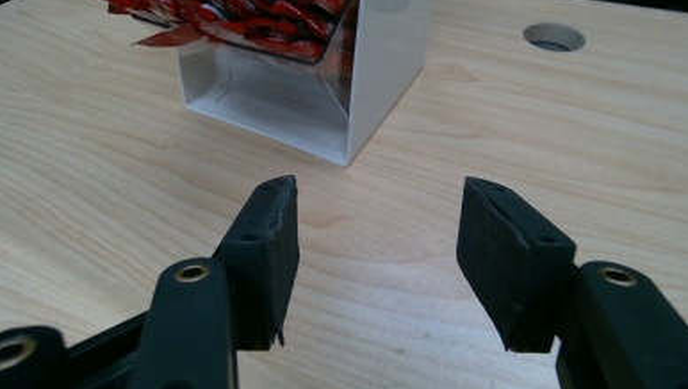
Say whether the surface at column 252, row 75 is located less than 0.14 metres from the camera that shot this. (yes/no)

no

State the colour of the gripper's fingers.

Black

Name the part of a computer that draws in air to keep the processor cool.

The cooling fan

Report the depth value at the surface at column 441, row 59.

0.311 metres

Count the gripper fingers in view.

There are two gripper fingers.

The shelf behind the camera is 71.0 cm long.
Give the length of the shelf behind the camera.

The shelf behind the camera is 71.0 cm long.

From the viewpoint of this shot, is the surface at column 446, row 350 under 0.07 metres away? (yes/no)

no

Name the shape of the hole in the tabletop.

Round

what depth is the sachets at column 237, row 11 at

0.174 metres

